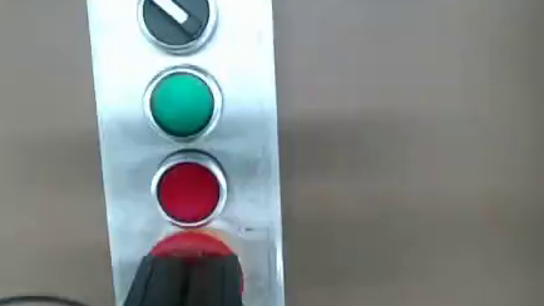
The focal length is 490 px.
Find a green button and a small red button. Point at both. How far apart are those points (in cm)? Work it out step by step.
Green button: pixel (183, 100), depth ≈ 18.0 cm
Small red button: pixel (188, 189), depth ≈ 18.3 cm
Gap in the image plane ≈ 3.3 cm
Depth gap = 18.3 - 18.0 = 0.3 cm
Total distance = √(gap in the image plane² + depth gap²) = √(3.3² + 0.3²) = 3.3 cm
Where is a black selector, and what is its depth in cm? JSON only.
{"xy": [176, 13], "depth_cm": 17.3}
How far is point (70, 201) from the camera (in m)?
0.267
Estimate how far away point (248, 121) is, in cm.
19.0
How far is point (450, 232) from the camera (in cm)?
26.4
